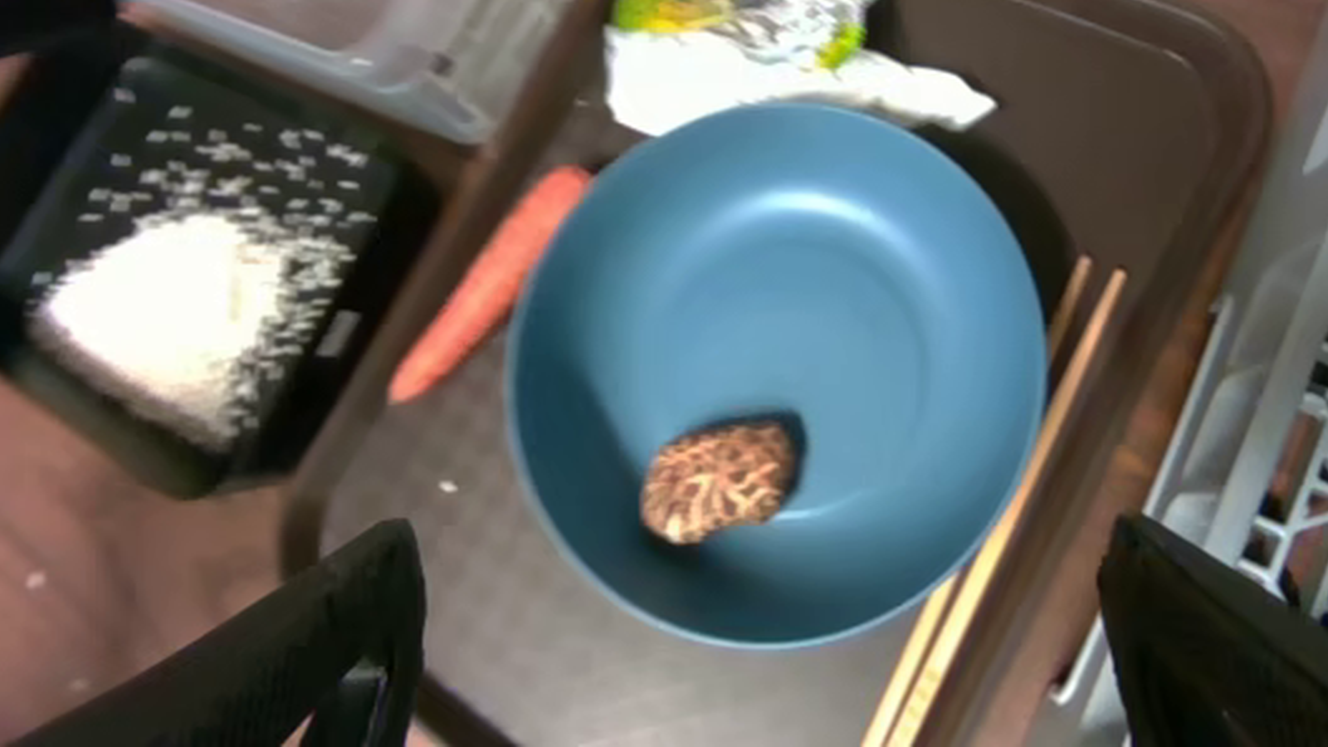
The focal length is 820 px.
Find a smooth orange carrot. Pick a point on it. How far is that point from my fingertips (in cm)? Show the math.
Where the fingertips would meet: pixel (770, 589), depth ~ 9.5 cm
Smooth orange carrot: pixel (481, 303), depth ~ 36.3 cm
Forward = object depth - fingertip depth = 36.3 - 9.5 = 26.8 cm
Right of the fingertips ~ -12.9 cm
Down from the fingertips ~ -2.9 cm
Total distance = sqrt(forward**2 + right**2 + down**2) = sqrt(26.8**2 + (-12.9)**2 + (-2.9)**2) = 29.9 cm
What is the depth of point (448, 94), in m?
0.367
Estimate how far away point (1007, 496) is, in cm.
26.8
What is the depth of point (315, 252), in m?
0.415
